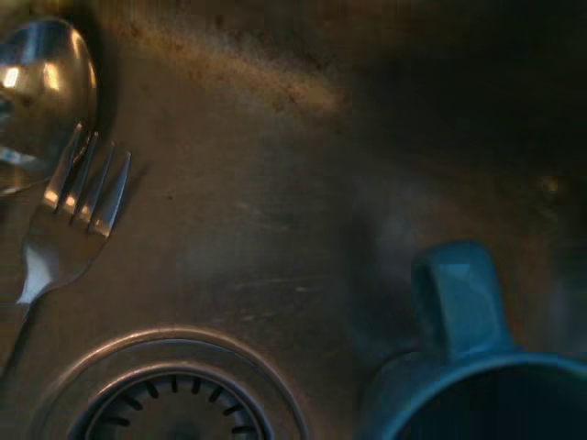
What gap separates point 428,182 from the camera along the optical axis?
260 millimetres

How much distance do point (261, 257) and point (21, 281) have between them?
0.355 ft

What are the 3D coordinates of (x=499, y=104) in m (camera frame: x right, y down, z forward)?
(0.093, -0.055, 0.259)

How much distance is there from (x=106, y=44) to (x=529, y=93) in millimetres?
195

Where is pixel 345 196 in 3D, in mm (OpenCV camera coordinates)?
(21, -13, 258)

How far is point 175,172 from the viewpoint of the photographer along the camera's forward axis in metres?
0.25

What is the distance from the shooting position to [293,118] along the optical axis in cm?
25.5

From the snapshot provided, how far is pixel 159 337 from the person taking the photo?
0.25m

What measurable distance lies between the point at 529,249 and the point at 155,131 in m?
0.18

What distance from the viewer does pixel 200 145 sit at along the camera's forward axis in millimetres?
253

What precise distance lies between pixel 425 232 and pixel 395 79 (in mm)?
73

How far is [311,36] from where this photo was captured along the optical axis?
9.97 inches

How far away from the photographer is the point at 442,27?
0.835 ft

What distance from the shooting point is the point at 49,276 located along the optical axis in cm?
25.0

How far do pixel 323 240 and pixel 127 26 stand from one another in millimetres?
131

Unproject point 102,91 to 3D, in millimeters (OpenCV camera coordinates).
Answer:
(-90, -60, 250)

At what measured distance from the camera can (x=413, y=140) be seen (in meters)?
0.26

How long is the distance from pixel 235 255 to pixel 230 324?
0.03m
